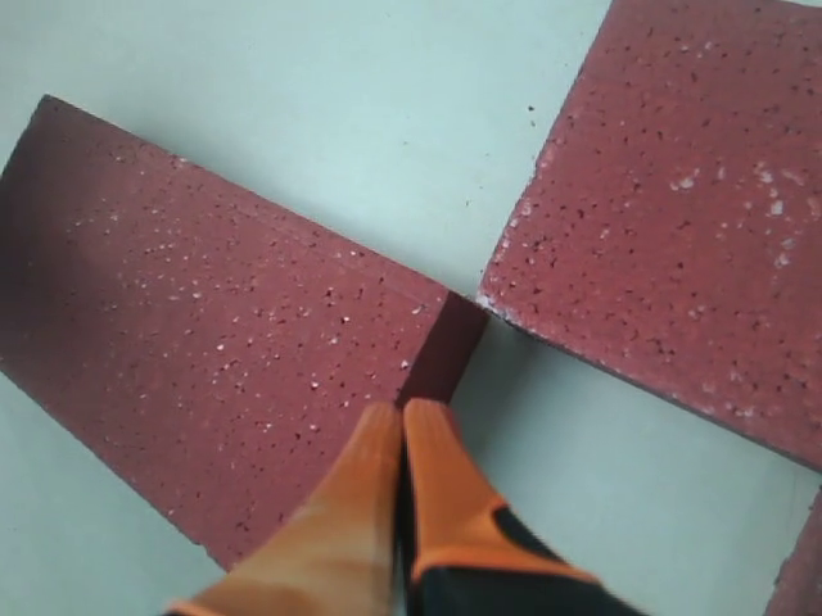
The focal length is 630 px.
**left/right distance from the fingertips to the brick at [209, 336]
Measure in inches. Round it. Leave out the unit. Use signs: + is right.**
-3

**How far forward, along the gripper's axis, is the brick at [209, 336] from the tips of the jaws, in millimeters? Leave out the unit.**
113

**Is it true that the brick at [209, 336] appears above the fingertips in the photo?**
yes

